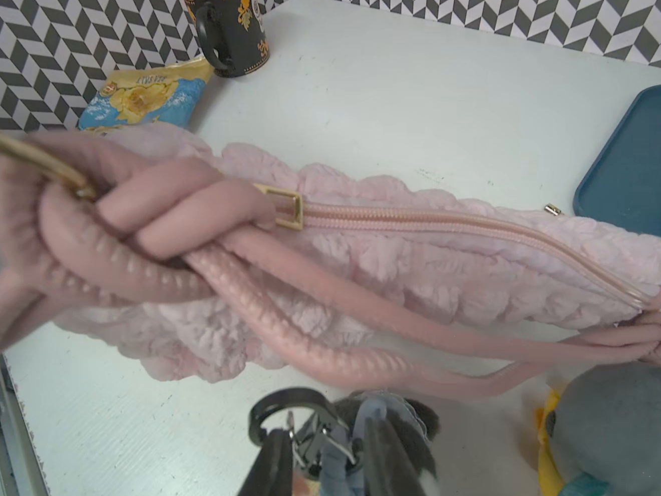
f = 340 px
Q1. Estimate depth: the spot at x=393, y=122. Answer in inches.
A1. 16.1 in

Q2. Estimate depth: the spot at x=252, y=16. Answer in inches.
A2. 18.2 in

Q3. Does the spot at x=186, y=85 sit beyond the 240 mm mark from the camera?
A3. yep

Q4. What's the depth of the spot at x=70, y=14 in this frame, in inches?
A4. 17.1 in

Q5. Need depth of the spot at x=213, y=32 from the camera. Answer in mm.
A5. 448 mm

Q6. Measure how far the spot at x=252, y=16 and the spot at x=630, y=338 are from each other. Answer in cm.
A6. 51.6 cm

